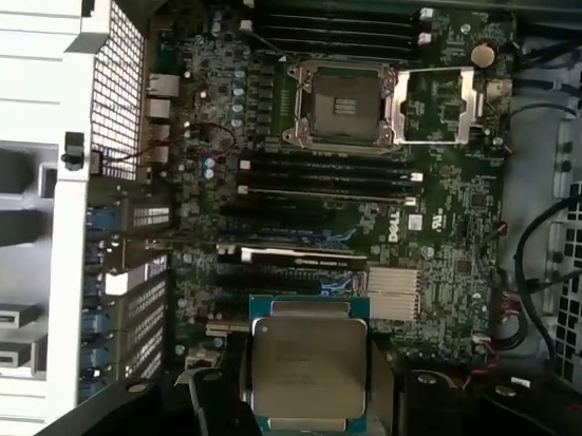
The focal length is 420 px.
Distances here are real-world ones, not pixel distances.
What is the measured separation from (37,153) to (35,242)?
8.2cm

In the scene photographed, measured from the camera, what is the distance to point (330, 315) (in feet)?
0.52

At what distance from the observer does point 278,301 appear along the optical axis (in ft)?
0.52

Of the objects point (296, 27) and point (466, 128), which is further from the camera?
point (296, 27)

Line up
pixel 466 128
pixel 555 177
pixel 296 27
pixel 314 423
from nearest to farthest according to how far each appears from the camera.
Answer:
1. pixel 314 423
2. pixel 466 128
3. pixel 296 27
4. pixel 555 177

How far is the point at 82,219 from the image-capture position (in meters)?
0.21

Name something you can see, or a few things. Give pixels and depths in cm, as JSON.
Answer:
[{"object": "held cpu", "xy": [307, 361], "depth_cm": 15.6}]

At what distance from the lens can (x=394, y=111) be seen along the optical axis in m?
0.35

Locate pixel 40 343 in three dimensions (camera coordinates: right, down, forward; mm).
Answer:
(-212, 107, 343)

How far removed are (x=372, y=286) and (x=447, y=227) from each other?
0.08 meters

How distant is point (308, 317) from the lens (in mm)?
156

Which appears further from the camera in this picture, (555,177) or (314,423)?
(555,177)

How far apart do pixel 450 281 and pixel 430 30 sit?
214 millimetres

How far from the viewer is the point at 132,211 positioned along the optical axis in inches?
10.34

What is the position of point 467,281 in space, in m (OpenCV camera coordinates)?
(0.155, 0.056, 0.371)

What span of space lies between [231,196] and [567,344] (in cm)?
31.7

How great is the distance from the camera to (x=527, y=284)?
1.221ft

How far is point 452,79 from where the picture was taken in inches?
14.32
